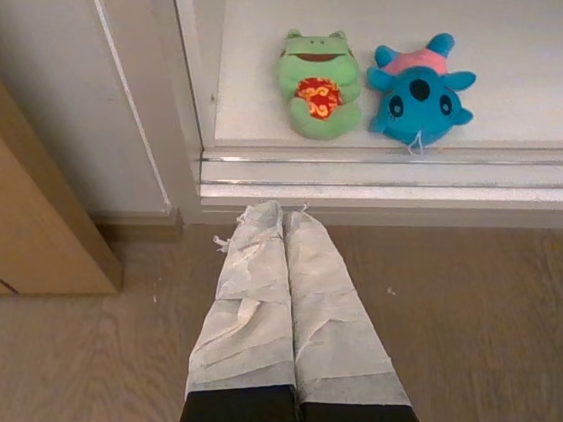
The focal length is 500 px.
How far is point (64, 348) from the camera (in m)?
0.75
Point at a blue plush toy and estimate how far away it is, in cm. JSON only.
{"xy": [420, 110], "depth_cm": 70.5}
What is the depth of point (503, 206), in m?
0.76
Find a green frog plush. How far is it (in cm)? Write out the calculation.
Position in the image: (317, 64)
Endpoints: (319, 37), (319, 139)
Apparent size = 139 - 37 = 102 px
True size ≈ 16.0 cm
Depth = focal length * true size / apparent size = 500 * 16.0 / 102 = 78.4 cm
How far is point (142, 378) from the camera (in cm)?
72.8
